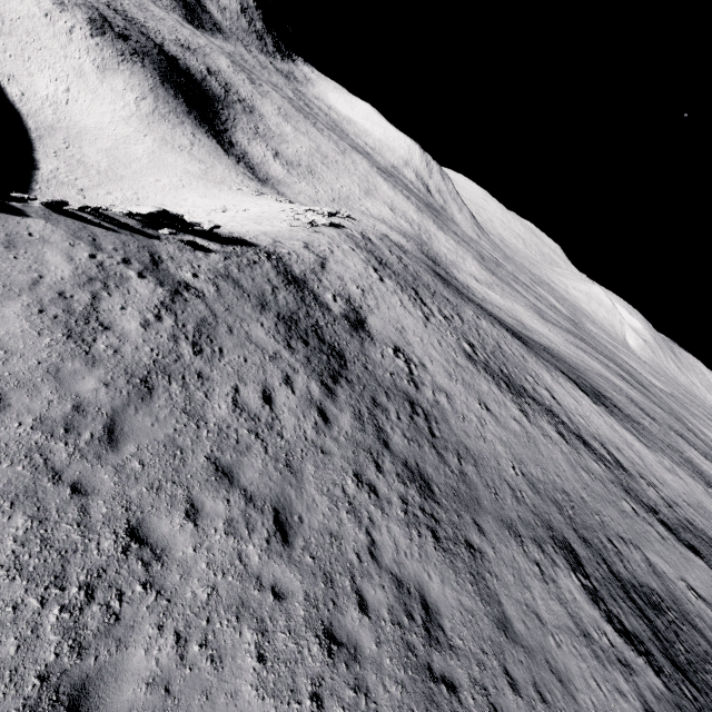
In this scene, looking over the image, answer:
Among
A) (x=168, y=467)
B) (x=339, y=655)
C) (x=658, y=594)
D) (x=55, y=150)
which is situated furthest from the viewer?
(x=55, y=150)

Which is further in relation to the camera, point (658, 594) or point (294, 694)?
point (658, 594)

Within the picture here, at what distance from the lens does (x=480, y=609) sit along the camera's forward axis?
30.8ft

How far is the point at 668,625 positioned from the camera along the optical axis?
13516mm

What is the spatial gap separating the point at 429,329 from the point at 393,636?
19.6 metres

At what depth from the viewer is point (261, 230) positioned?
26375 millimetres

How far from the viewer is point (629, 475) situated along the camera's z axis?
85.3 feet

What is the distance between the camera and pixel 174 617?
5.77 metres

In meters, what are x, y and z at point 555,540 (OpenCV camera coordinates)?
(7.82, 7.21, 13.95)

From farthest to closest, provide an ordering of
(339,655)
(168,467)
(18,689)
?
(168,467) > (339,655) > (18,689)

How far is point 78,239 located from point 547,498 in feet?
69.0

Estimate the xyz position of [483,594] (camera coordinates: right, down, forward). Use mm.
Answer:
(3522, 6598, 9844)

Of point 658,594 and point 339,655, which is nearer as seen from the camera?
point 339,655

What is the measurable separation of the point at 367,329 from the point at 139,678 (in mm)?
15537

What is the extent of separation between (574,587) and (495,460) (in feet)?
17.3

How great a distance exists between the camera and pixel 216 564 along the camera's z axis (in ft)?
21.9

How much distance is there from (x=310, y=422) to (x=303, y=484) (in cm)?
230

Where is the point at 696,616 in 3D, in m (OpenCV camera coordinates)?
(14.70, 11.24, 15.34)

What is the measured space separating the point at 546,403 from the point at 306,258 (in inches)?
842

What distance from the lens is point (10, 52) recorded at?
54500 millimetres

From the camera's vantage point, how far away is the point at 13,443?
6.34 meters

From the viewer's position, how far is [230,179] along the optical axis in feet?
205

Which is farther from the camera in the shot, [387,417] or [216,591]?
[387,417]
